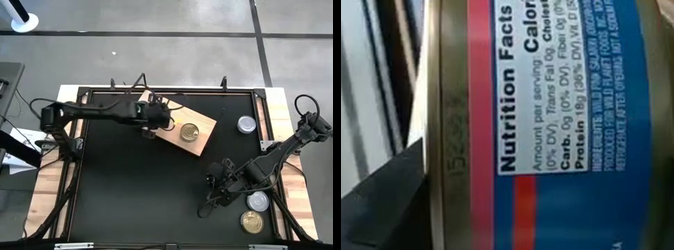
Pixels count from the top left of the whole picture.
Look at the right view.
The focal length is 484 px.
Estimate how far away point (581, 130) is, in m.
0.081
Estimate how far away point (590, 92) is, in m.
0.082
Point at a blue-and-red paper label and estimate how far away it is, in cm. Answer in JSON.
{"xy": [548, 118], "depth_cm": 8.0}
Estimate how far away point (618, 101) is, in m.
0.083
